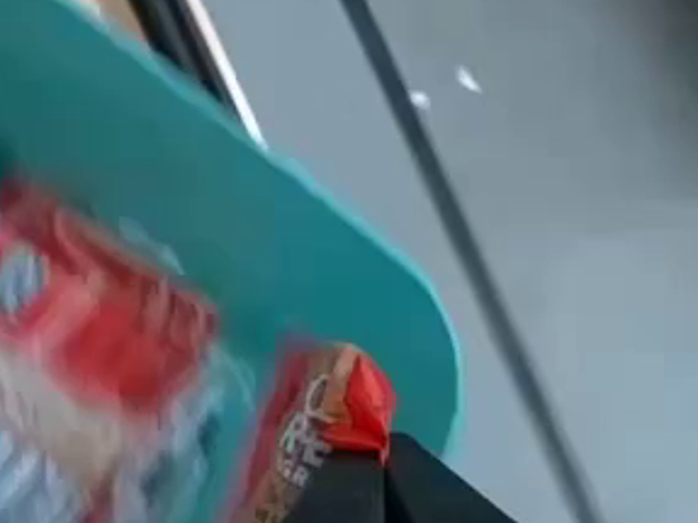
Of the two, point [27, 317] and point [606, 273], the one nearest the camera is point [27, 317].
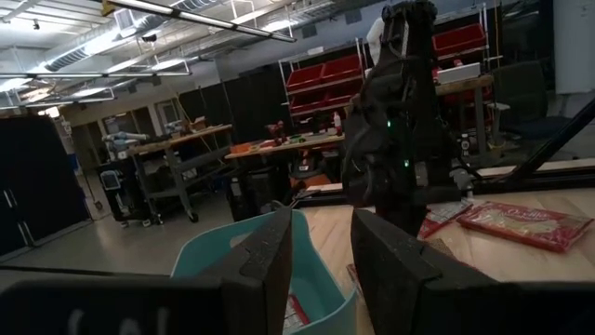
Of the two, point [21, 89] and point [14, 272], the one nearest the camera is point [14, 272].
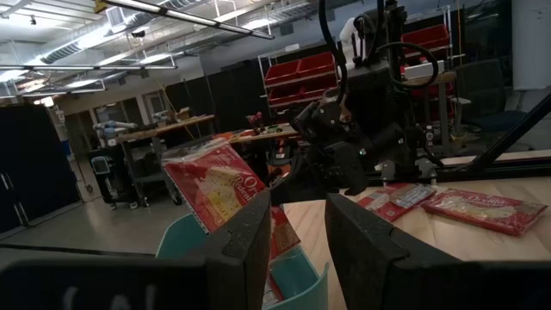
Of the two, point [259, 22] and point [144, 244], the one nearest the camera is point [144, 244].
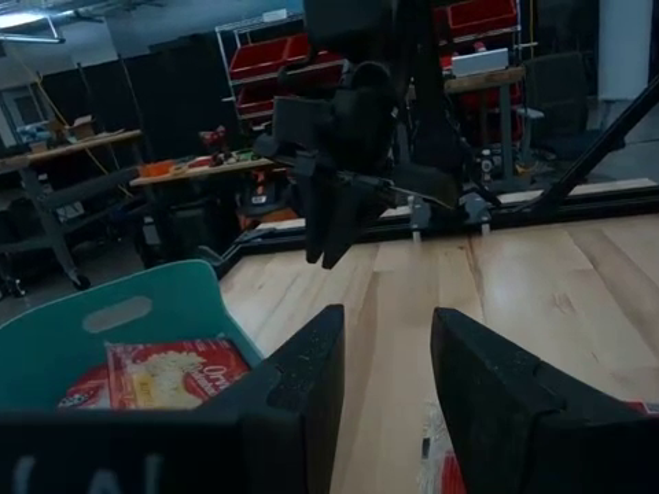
Of the two, point [547, 28] and point [6, 398], the one nearest the camera is point [6, 398].
